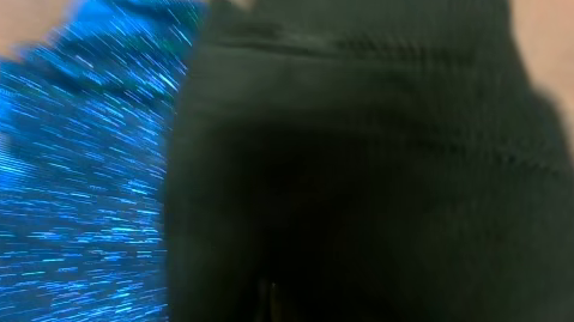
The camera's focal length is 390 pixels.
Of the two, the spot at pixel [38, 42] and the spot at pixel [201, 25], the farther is the spot at pixel [38, 42].
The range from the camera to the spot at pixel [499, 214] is 6.3 inches.
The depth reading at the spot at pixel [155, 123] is 5.8 inches.
